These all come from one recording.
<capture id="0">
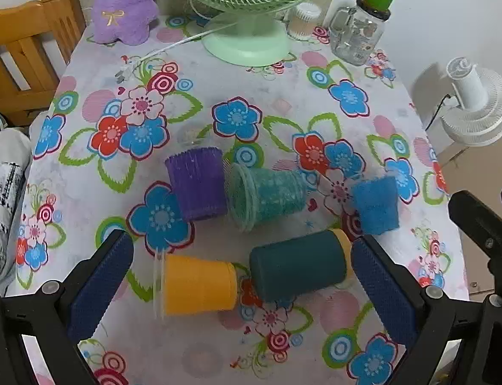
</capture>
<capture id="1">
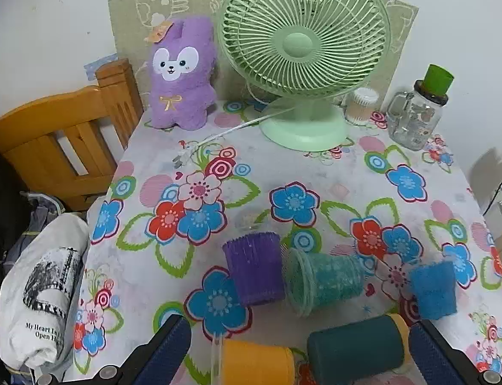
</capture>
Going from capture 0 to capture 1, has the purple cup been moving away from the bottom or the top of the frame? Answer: the top
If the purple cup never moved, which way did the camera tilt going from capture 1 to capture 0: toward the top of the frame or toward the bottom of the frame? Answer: toward the bottom of the frame
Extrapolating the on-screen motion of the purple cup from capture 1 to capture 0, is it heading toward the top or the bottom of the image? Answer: the top
